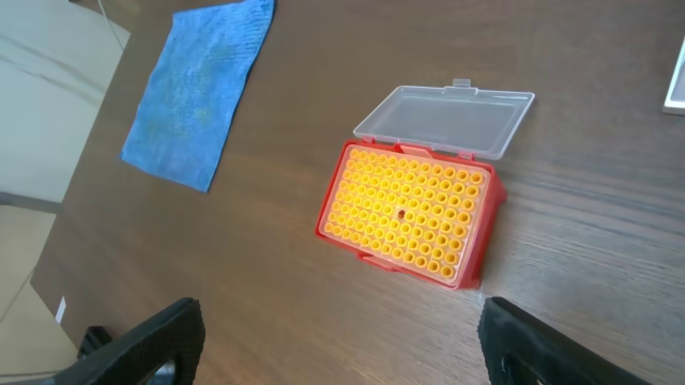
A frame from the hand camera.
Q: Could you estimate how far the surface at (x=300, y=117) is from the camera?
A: about 41.9 centimeters
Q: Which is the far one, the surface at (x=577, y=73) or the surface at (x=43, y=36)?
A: the surface at (x=43, y=36)
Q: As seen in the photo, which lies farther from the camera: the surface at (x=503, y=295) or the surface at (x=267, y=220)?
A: the surface at (x=267, y=220)
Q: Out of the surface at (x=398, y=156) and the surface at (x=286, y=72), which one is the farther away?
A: the surface at (x=286, y=72)
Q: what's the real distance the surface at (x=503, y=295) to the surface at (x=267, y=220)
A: about 25.8 centimeters
